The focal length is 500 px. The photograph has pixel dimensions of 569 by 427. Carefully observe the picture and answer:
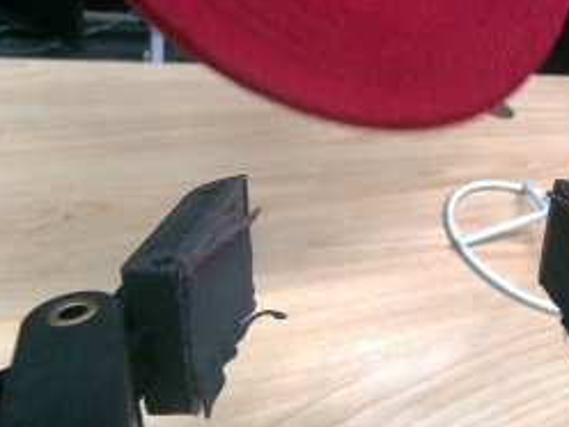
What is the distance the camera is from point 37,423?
5.5cm

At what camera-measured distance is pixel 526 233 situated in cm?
34.4

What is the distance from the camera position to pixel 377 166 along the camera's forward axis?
38.3 centimetres

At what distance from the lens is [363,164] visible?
15.04 inches

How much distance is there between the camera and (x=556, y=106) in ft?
1.805

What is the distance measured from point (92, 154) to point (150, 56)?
56.69 inches

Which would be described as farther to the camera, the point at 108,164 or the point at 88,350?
the point at 108,164

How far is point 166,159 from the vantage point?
1.142ft

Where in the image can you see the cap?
(349, 14)

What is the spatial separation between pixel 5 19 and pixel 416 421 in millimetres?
2057

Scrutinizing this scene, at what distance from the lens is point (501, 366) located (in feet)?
0.822

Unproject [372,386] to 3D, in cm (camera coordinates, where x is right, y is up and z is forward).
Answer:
(4.2, -8.1, 23.3)

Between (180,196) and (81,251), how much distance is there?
0.221 feet

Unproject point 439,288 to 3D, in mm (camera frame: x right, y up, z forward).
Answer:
(93, -45, 289)

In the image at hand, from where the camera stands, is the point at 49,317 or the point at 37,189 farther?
the point at 37,189

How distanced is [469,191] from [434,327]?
0.148 metres

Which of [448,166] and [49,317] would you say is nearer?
[49,317]

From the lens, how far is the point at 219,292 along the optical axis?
0.085m
